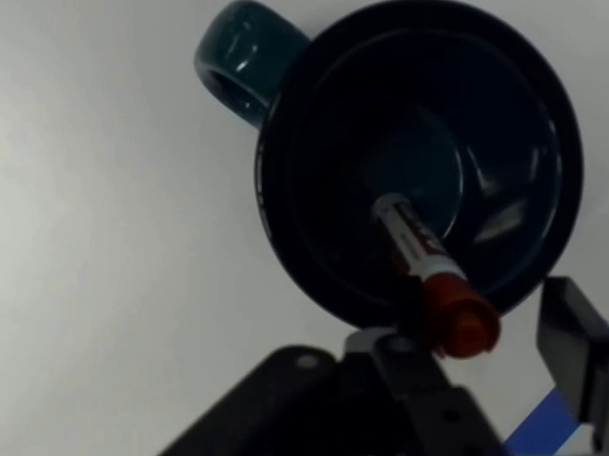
Hey, which is nearer the camera, the red marker @ (435, 270) or the surface at (566, 289)?
Answer:
The surface at (566, 289)
How far is the surface at (51, 143) from where the picture was taken? No need to be exact.
Answer:
26 cm
What's the as-the-crow-flies distance from the surface at (566, 289) to the red marker @ (435, 270)? No need to be exact.
Answer:
4 cm
How much more distant than the surface at (576, 182) is the surface at (238, 326)? No need to be exact.
Answer:
7 cm
Depth reading at the surface at (538, 403)? No need to be exact.
Answer:
29 cm
How far from the camera would you say the surface at (33, 49) is? No need to be exact.
Answer:
26 cm
